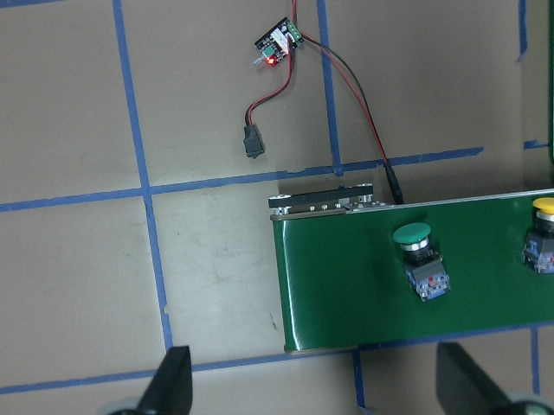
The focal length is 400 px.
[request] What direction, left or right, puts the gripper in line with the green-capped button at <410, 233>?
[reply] Should be right.
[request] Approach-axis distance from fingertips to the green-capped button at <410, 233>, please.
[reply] Still 271 mm.
